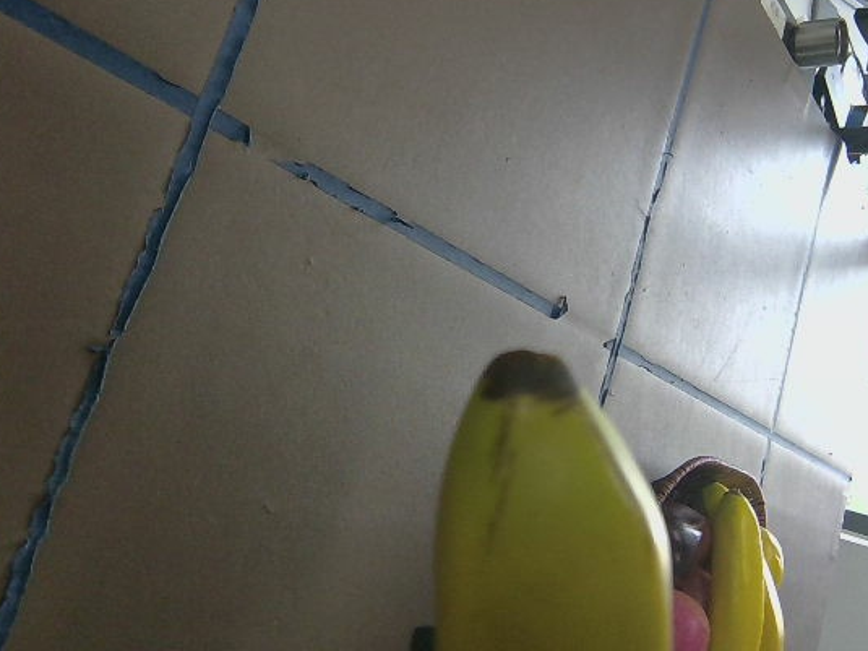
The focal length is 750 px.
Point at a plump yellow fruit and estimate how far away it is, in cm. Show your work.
Location: (737, 562)
Opposite edges: (712, 570), (762, 571)
Span in the image = √((762 − 712)² + (571 − 570)²) = 50 px
Actual span ≈ 4.2 cm
Depth = focal length × actual span / span in the image = 750 × 4.2 / 50 = 63.0 cm
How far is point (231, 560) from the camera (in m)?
0.367
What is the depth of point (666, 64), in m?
0.641
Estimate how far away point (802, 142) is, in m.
0.903
